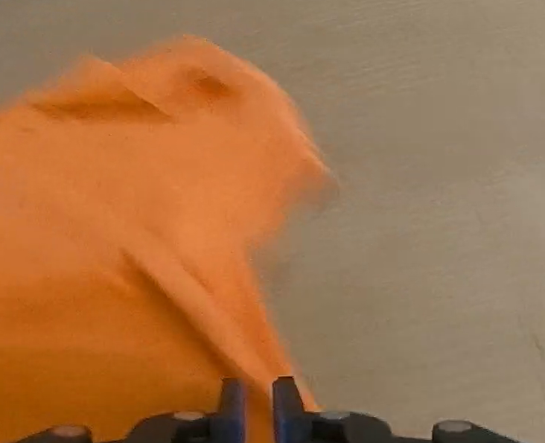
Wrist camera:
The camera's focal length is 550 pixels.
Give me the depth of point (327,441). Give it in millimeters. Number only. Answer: 100
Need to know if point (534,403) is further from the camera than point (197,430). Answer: yes
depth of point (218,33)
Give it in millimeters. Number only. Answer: 410
